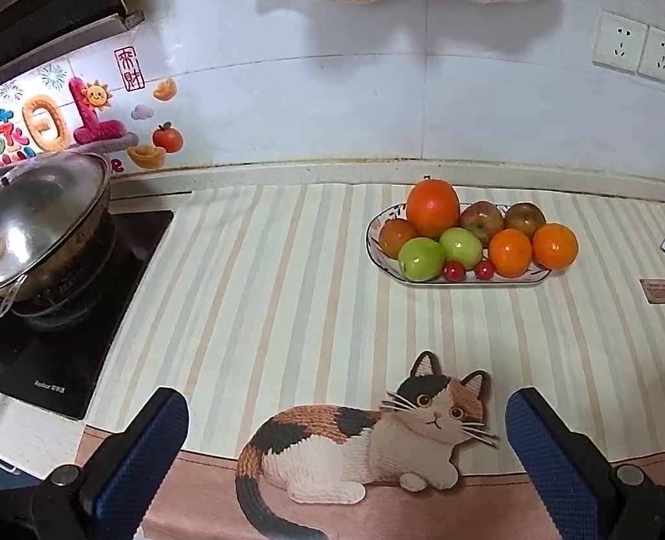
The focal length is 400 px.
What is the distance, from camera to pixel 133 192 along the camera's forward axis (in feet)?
2.406

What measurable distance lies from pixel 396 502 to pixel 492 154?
552mm

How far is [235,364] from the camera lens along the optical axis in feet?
1.543

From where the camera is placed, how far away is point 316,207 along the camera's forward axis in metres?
0.652

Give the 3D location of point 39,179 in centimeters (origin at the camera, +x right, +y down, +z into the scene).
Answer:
(-44.9, -14.0, 47.8)

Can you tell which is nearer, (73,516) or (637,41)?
(73,516)

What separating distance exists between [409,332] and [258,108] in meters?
0.420

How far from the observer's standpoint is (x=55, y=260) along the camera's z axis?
0.432 m

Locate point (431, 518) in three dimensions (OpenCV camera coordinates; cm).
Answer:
(9.5, 24.4, 32.8)

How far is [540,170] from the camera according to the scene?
61.6 centimetres

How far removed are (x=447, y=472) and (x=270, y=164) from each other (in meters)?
0.554

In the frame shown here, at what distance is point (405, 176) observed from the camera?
0.663 meters

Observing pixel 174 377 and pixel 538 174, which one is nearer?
pixel 174 377

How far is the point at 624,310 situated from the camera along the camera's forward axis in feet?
1.499

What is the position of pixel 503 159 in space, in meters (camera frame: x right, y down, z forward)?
(0.294, -0.192, 0.624)

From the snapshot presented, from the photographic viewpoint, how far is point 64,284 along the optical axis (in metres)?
0.495

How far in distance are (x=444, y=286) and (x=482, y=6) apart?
1.315 ft

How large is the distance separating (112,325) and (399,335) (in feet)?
1.348

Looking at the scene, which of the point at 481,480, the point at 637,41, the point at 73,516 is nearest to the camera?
the point at 73,516

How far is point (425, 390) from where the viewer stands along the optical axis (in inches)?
16.72

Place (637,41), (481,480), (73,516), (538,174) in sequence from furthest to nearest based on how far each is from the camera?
(538,174) > (637,41) > (481,480) > (73,516)

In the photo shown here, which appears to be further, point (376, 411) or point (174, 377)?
point (174, 377)

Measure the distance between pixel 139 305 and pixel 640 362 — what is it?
71.2 centimetres
